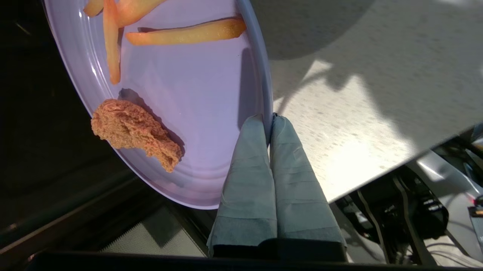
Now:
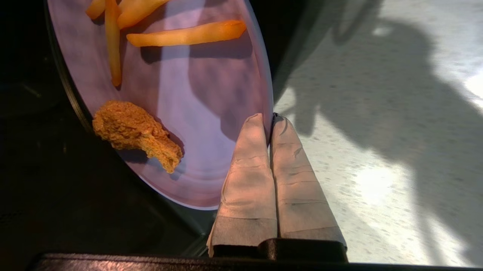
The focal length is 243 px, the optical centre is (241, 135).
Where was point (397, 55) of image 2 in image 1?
[281, 21]
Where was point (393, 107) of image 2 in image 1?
[280, 60]
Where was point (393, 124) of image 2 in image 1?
[280, 73]
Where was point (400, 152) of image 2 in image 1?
[285, 95]
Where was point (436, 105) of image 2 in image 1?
[304, 60]
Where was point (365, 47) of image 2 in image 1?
[263, 13]
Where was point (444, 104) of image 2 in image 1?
[308, 59]
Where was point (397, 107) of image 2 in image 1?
[283, 61]
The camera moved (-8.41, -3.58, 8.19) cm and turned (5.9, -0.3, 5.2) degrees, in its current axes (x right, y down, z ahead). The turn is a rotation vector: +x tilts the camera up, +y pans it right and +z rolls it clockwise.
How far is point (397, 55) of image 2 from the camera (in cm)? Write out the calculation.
Same point in image 1: (281, 21)
Lens distortion: small
With the camera's turn undone = (281, 21) rotated by (-5.9, 0.3, -5.2) degrees = (272, 47)
Disparity in x = 272 - 397 = -125 px
Pixels from centre = 272 - 241 = 31 px
Depth = (focal length * move right - pixels from centre * move ahead) / disparity = (243 * (-8.41) - 31 * 8.19) / (-125) = (-2043.63 - 253.89) / (-125) = -2297.52 / (-125) = 18.4 cm
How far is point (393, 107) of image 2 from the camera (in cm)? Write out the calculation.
Same point in image 1: (280, 60)
Lens distortion: small
With the camera's turn undone = (280, 60) rotated by (-5.9, 0.3, -5.2) degrees = (275, 83)
Disparity in x = 275 - 393 = -118 px
Pixels from centre = 275 - 241 = 34 px
Depth = (focal length * move right - pixels from centre * move ahead) / disparity = (243 * (-8.41) - 34 * 8.19) / (-118) = (-2043.63 - 278.46) / (-118) = -2322.09 / (-118) = 19.7 cm
